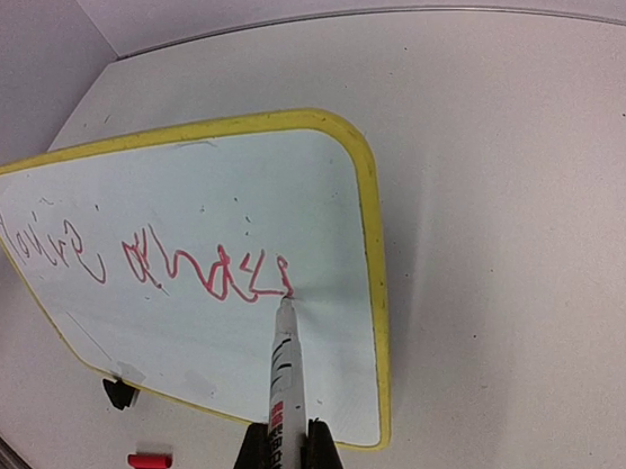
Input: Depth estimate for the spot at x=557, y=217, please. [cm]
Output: 28.5
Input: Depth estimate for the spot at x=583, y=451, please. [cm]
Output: 19.5
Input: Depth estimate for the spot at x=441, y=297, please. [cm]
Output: 28.5
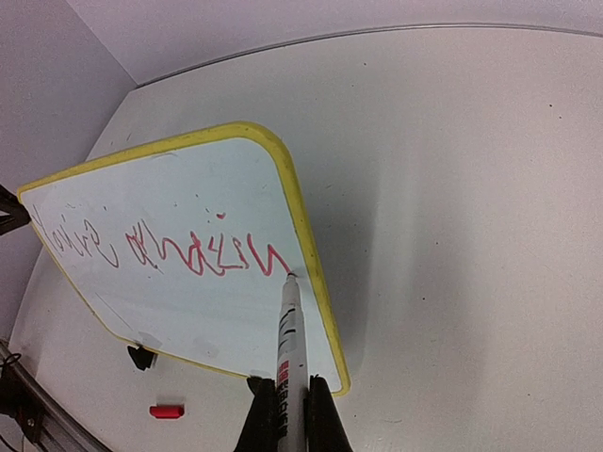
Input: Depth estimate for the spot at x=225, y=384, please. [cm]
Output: 29.0
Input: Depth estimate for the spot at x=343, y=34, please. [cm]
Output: 52.4
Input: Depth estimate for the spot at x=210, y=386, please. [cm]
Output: 29.4
